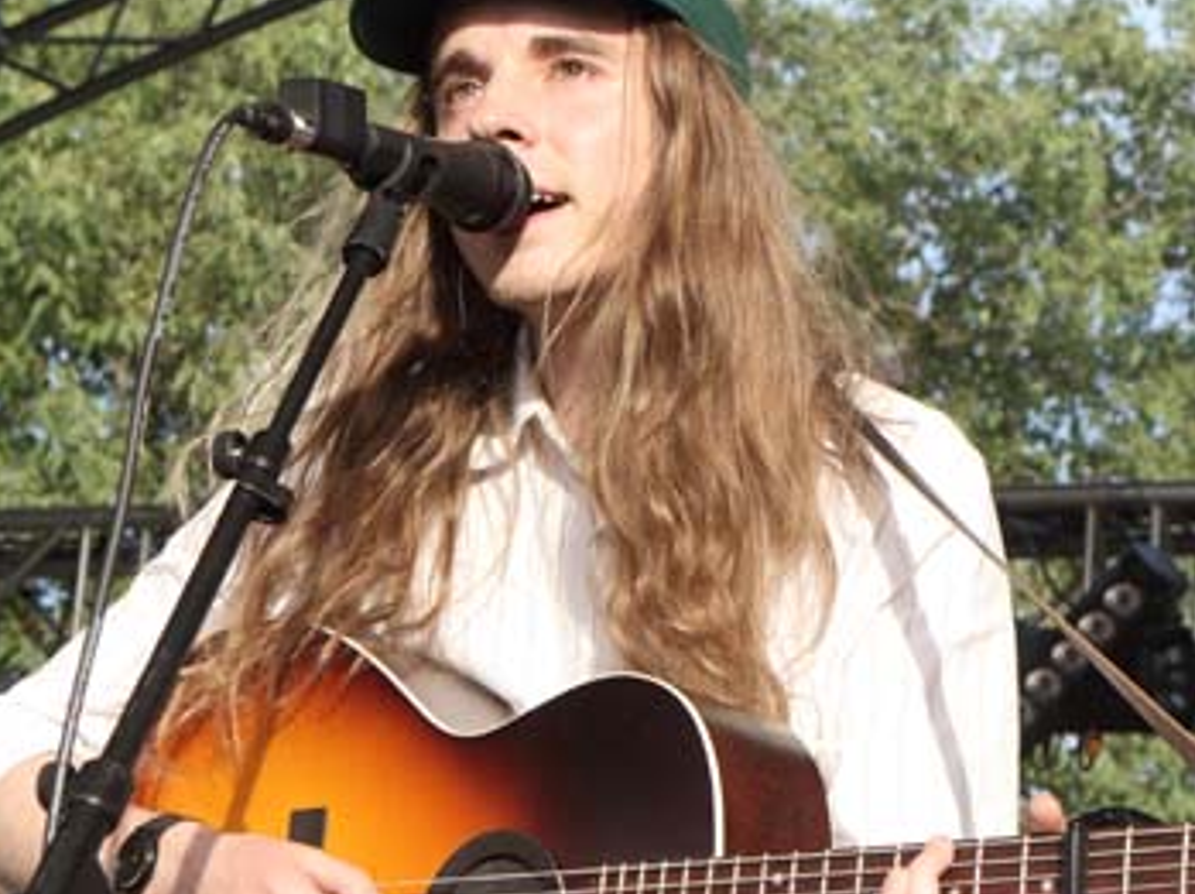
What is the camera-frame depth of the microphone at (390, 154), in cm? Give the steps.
Opposite edges: (258, 100), (533, 206)
Physical span across the view ≈ 27.4 cm
Apparent span = sqrt((533 - 258)^2 + (206 - 100)^2) = 295 px
Focal length ≈ 3090 px
Depth = focal length * physical span / apparent span = 3090 * 27.4 / 295 = 287.0 cm
